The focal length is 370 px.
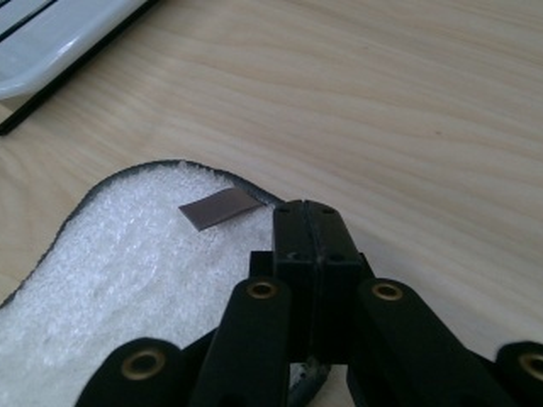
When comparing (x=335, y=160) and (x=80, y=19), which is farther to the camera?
(x=80, y=19)

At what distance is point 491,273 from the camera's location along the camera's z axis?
121 mm

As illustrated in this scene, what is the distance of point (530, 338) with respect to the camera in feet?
0.366

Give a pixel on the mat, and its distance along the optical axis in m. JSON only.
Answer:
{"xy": [117, 287], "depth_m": 0.122}

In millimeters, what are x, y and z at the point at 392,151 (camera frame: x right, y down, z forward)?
(47, -20, 145)

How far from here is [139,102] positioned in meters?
0.165

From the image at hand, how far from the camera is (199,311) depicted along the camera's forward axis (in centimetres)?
9.7

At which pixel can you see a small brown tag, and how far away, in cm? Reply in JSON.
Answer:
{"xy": [218, 207], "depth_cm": 12.1}

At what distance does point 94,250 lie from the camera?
13.1 cm

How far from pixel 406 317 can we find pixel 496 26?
171 mm

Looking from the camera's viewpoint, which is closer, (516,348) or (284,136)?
(516,348)

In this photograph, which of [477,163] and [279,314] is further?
[477,163]

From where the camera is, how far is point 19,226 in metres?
0.139

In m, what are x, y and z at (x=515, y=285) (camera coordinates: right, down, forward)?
(0.078, 0.026, 0.119)

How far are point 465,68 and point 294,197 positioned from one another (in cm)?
9.9

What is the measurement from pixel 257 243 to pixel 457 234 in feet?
0.231

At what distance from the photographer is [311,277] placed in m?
0.077

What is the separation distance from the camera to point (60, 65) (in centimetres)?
14.8

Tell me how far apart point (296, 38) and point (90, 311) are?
14.7 cm

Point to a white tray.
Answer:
(41,51)
